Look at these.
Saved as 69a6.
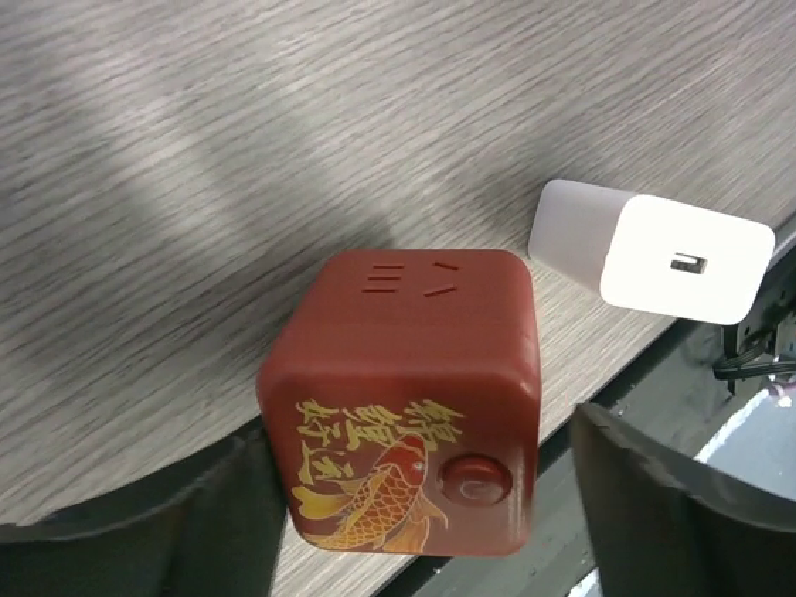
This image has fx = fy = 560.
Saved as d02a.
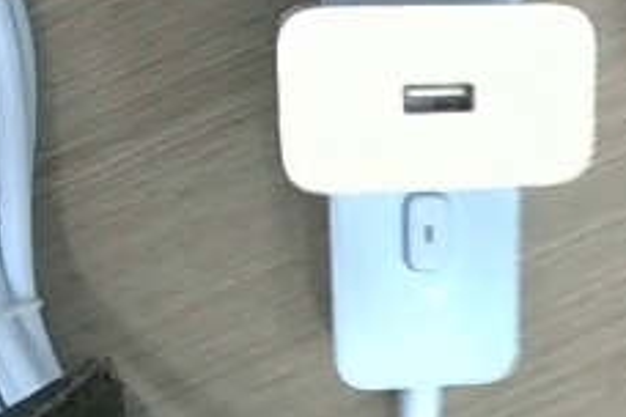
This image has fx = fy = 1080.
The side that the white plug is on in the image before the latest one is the right.
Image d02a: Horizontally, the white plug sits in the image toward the right.
